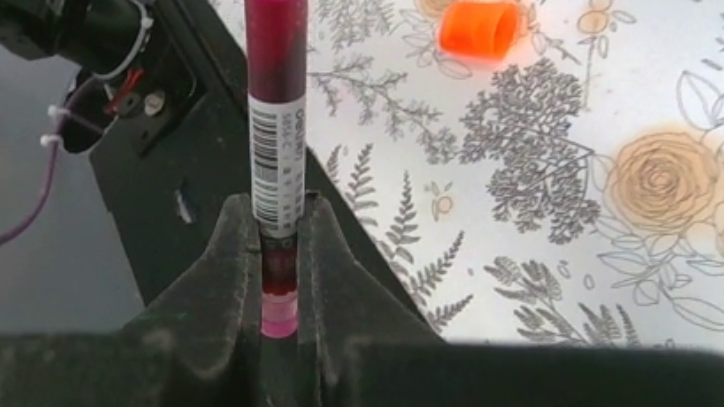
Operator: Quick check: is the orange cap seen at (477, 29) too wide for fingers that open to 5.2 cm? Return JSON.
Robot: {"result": false}
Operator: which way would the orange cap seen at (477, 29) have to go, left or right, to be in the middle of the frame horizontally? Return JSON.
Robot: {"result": "left"}
